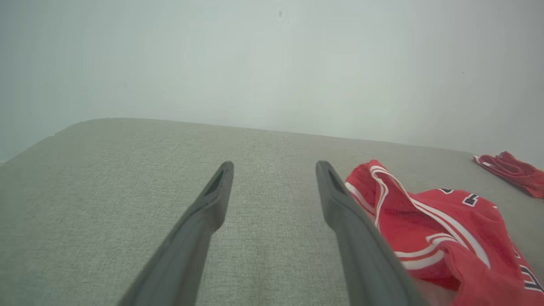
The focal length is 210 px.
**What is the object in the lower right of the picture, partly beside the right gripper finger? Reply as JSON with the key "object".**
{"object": "crumpled red cloth with white stripes"}

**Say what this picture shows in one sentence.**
Two dark gripper fingers reach over a plain grey surface, with crumpled red fabric lying on the right side.

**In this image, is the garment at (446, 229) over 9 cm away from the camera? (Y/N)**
Y

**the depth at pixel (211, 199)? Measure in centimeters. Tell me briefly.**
Along the camera's viewing axis, pixel (211, 199) is 8.1 cm out.

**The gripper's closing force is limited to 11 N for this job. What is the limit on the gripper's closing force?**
The gripper's closing force is limited to 11 N.

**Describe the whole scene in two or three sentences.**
A wide grey surface stretches out in front of a pale, plain wall. A crumpled red cloth with white stripes lies at the lower right, and a smaller piece of folded red fabric sits farther back at the right edge. Two dark gripper fingers extend up from the bottom of the view, with nothing held between them.

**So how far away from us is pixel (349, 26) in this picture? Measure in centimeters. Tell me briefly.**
In camera coordinates, pixel (349, 26) has a depth of 52.7 cm.

